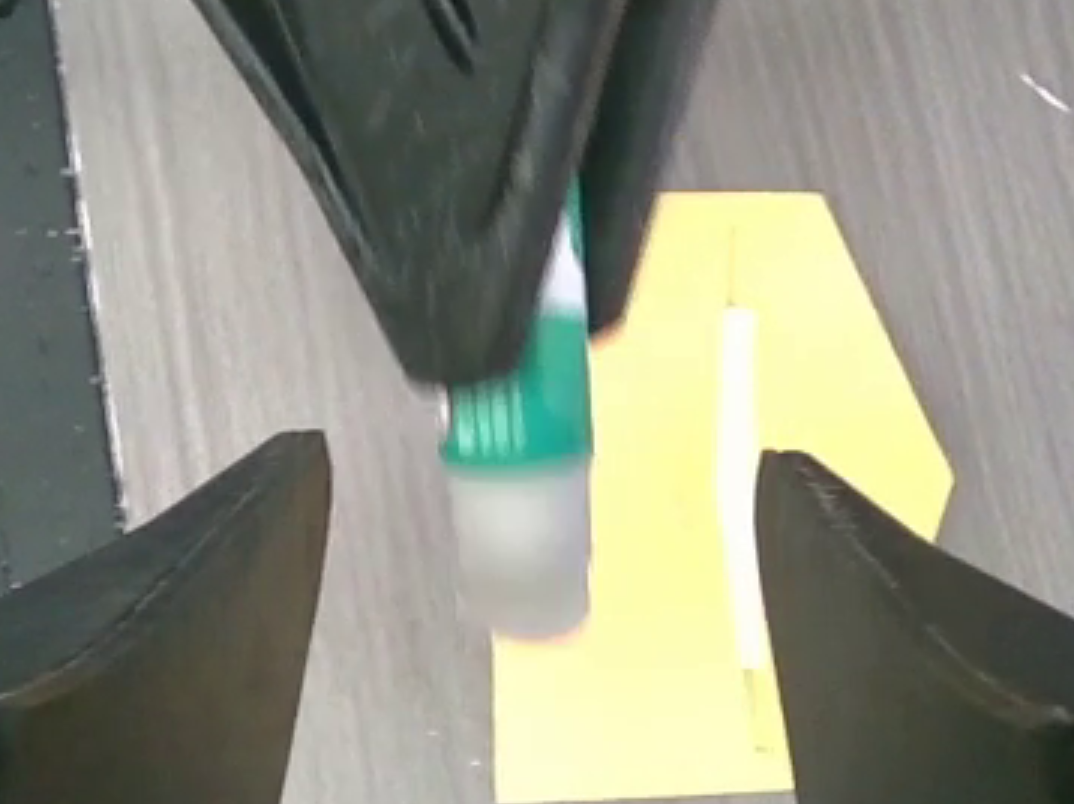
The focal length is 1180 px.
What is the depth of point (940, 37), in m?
0.46
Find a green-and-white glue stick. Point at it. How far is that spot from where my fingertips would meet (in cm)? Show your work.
Where the fingertips would meet: pixel (537, 474), depth: about 14.9 cm
Green-and-white glue stick: pixel (517, 445), depth: about 13.6 cm
Forward = object depth - fingertip depth = 13.6 - 14.9 = -1.3 cm
Right of the fingertips: about -0.2 cm
Down from the fingertips: about -0.5 cm
Total distance = sqrt(forward^2 + right^2 + down^2) = sqrt((-1.3)^2 + (-0.2)^2 + (-0.5)^2) = 1.4 cm
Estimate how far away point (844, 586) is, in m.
0.11
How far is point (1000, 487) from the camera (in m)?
0.44
